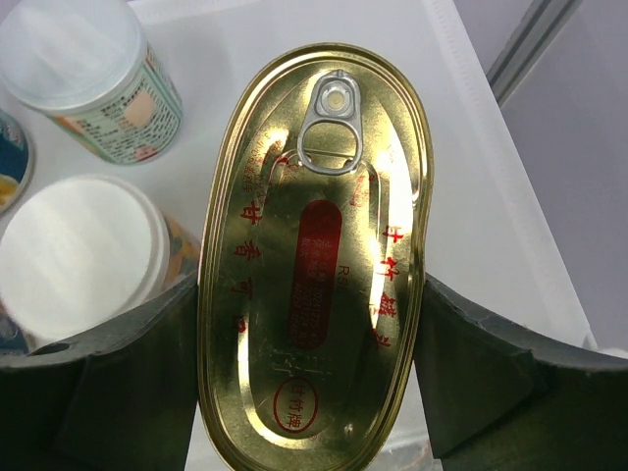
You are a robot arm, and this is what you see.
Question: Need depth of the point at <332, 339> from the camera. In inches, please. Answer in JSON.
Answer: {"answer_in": 4.8}

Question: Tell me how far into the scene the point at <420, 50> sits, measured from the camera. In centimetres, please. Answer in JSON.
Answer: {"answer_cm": 24.4}

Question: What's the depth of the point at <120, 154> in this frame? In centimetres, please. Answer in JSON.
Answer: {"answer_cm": 21.6}

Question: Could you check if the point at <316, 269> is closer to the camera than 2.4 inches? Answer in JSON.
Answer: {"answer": false}

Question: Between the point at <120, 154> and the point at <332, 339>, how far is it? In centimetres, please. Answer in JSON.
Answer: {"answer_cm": 16.9}

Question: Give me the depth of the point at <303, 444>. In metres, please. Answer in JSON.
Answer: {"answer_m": 0.119}

